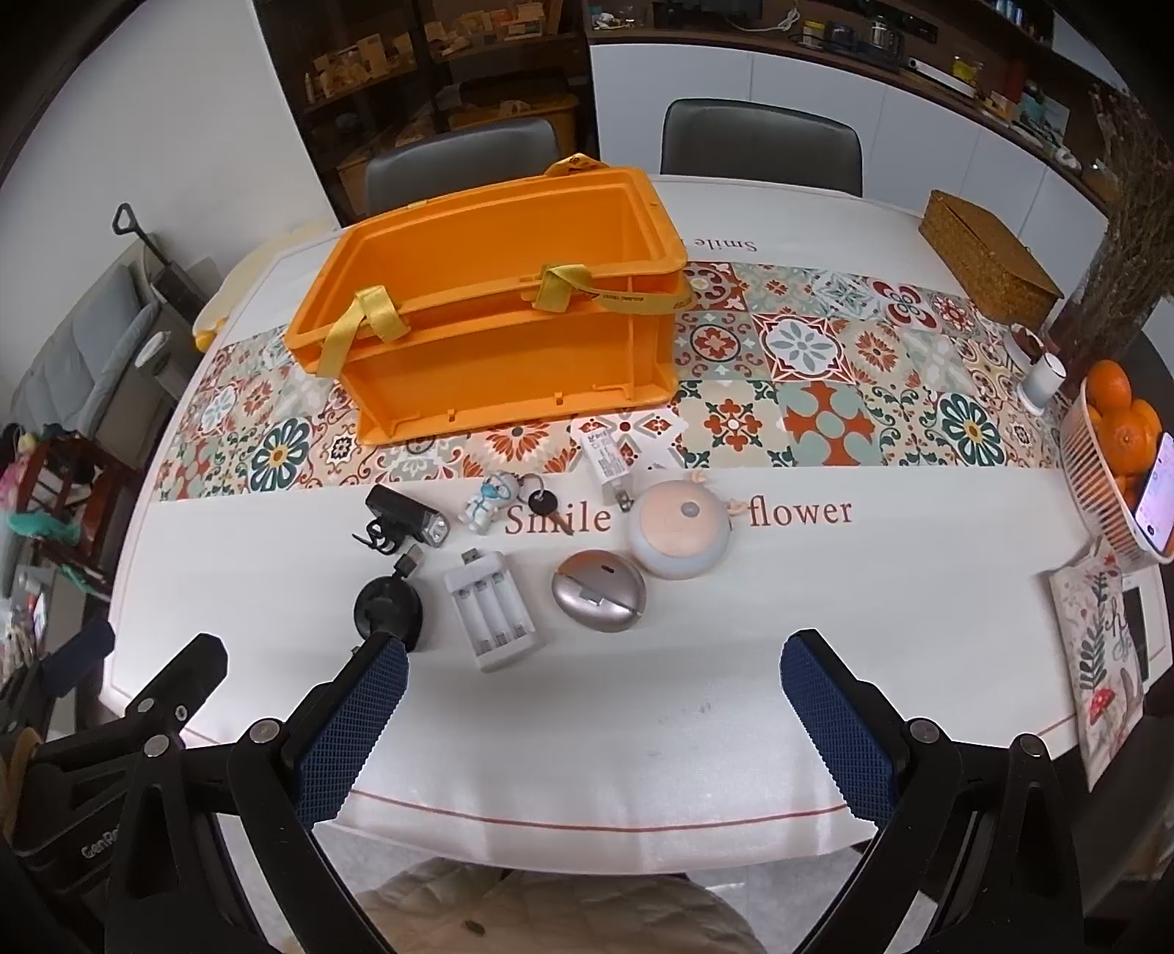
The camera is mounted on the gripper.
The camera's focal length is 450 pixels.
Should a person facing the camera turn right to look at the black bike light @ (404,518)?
yes
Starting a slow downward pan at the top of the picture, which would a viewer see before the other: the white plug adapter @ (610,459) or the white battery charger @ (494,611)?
the white plug adapter
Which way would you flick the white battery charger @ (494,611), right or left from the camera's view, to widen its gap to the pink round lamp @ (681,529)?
left
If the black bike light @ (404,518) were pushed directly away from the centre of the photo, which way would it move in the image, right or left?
left
